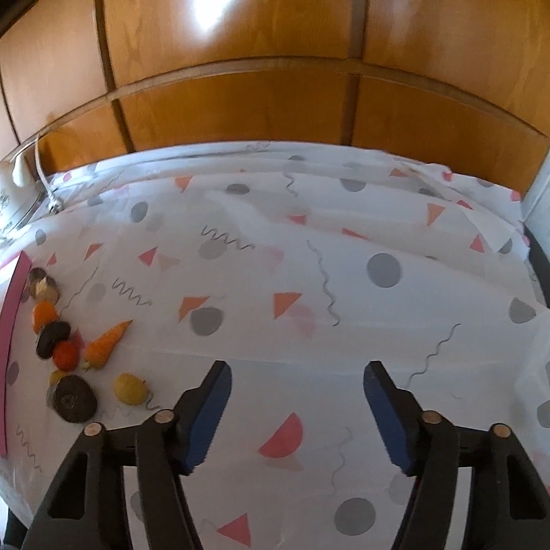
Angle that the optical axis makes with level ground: 52 deg
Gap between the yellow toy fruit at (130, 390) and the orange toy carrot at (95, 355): 3.3 centimeters
